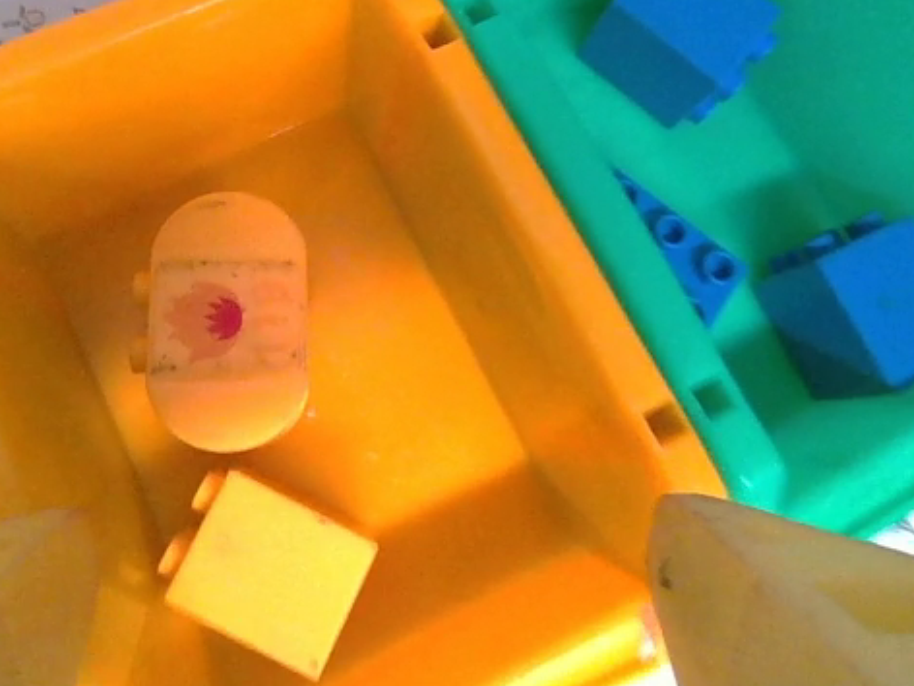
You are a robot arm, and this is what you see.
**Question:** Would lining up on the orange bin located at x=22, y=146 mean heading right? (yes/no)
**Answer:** no

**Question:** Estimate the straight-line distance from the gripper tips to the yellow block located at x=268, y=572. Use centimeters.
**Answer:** roughly 8.5 cm

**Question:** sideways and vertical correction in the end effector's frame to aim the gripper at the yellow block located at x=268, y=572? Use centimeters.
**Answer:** left 2.2 cm, then down 6.4 cm

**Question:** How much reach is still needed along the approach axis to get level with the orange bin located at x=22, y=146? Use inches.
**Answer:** roughly 3.6 in

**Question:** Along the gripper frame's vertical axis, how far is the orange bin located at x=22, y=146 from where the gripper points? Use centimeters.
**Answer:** up 2.2 cm

